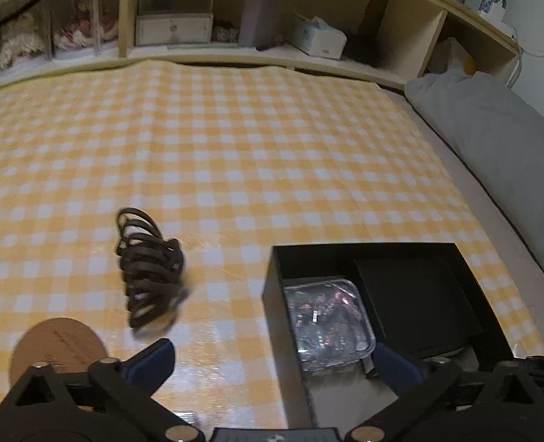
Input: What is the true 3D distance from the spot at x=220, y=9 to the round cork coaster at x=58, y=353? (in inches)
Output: Approximately 30.8 inches
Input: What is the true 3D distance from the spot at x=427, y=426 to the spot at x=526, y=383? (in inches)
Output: Approximately 1.8 inches
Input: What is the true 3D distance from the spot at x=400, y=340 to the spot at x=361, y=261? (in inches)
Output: Approximately 3.1 inches
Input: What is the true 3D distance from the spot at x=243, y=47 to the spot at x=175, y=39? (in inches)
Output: Approximately 6.1 inches
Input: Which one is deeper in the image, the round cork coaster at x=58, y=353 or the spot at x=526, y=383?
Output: The round cork coaster at x=58, y=353
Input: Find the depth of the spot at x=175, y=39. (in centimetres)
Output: Approximately 60.3 centimetres
